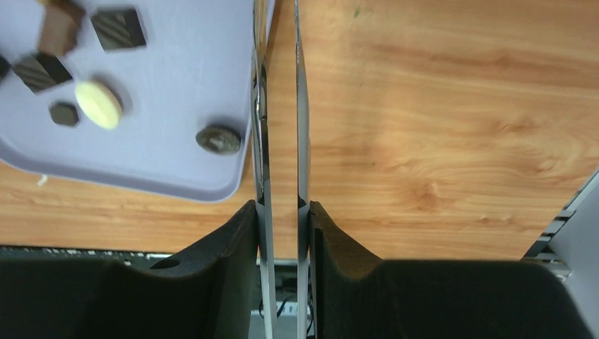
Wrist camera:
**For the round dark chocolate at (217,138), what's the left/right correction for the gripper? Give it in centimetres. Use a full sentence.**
Compared with the fingertips, the round dark chocolate at (217,138) sits off to the side by 6.0 cm left.

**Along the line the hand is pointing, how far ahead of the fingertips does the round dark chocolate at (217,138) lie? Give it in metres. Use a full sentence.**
Measured along the approach axis, the fingertips are short of the round dark chocolate at (217,138) by 0.099 m.

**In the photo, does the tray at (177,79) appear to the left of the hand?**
Yes.

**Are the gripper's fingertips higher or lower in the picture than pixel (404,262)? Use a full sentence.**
The gripper's fingertips are higher in the picture.

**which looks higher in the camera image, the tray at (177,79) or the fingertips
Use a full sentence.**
The tray at (177,79) is higher in the camera image.

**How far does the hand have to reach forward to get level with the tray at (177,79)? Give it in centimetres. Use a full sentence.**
Projected onto the approach axis, the distance from the fingertips to the tray at (177,79) comes to 12.5 cm.

